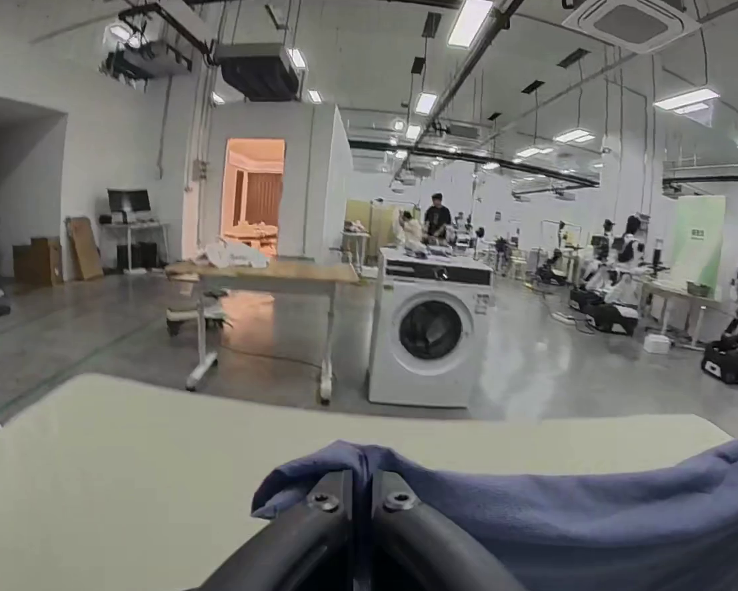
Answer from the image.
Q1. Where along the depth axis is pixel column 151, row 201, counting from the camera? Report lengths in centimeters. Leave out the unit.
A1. 579.2

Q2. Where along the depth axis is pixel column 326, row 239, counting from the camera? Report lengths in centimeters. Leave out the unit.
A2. 692.4

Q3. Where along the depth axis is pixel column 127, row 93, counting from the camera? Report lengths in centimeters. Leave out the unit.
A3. 477.0

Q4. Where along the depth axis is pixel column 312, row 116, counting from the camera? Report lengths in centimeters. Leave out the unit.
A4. 640.5

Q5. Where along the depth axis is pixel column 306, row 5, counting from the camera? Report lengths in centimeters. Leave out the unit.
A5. 596.5

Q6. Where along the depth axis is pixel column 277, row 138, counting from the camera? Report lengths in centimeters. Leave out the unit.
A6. 644.2

